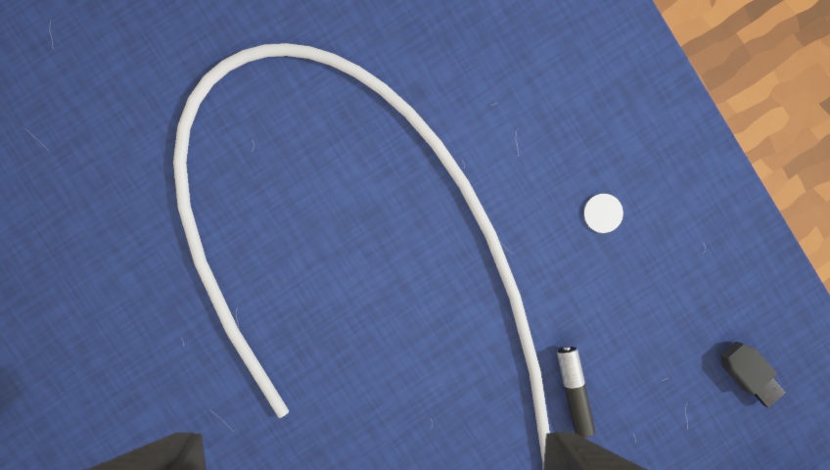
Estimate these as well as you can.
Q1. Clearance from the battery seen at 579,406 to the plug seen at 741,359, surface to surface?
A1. approximately 0.073 m

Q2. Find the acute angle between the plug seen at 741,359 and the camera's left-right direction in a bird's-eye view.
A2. approximately 49 degrees

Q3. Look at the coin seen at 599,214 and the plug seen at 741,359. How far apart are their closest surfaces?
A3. approximately 0.086 m

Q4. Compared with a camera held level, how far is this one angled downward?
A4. approximately 88 degrees

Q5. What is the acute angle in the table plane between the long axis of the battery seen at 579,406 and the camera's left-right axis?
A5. approximately 77 degrees

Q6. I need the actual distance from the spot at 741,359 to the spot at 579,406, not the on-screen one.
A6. approximately 0.086 m

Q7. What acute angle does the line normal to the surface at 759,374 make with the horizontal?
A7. approximately 90 degrees

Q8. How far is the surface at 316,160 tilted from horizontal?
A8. approximately 0 degrees

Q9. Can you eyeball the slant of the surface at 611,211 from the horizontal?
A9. approximately 0 degrees

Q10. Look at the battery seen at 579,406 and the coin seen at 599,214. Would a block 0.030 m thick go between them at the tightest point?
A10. yes

